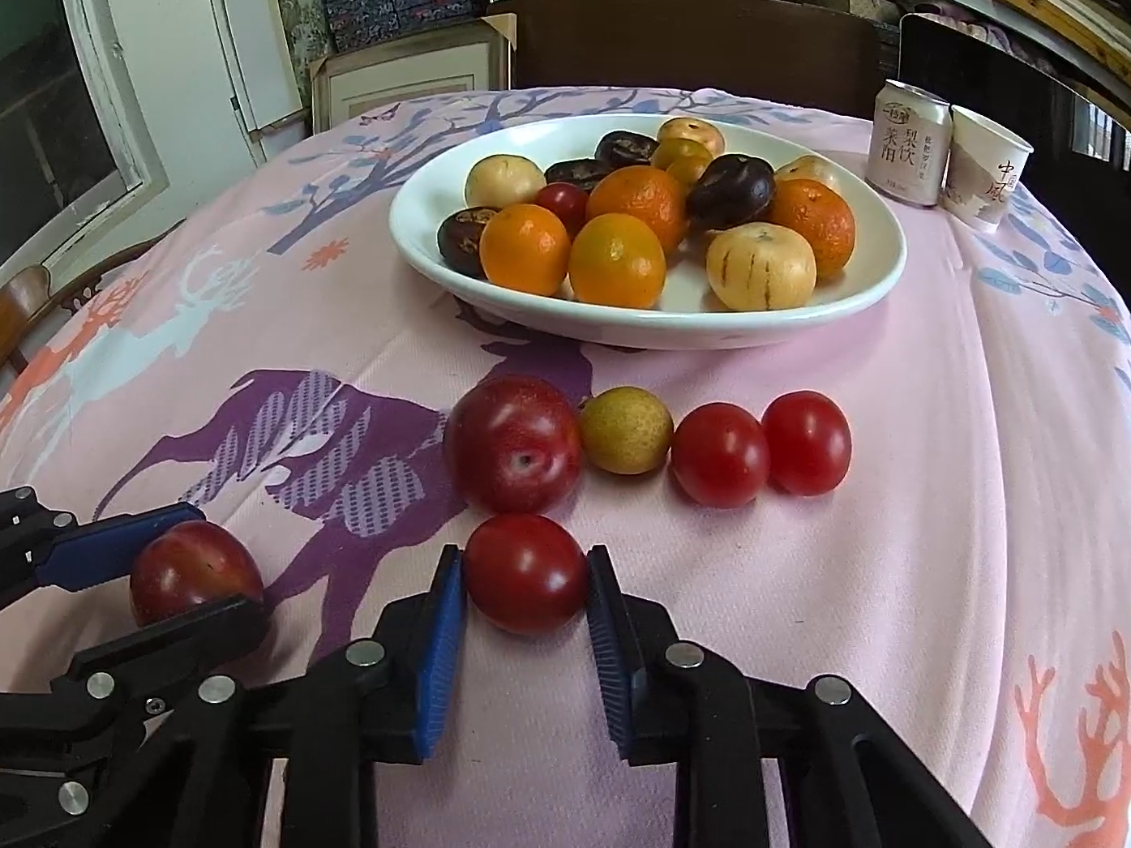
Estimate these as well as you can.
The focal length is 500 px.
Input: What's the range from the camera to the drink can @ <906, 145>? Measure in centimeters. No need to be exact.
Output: 23
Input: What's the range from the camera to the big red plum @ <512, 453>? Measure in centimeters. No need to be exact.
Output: 12
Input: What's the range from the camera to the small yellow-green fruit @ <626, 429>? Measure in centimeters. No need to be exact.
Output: 13
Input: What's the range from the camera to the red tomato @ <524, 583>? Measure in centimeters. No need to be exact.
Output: 11
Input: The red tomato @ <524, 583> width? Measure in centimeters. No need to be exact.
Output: 3
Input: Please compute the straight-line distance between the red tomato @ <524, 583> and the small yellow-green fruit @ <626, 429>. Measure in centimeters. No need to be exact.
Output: 5
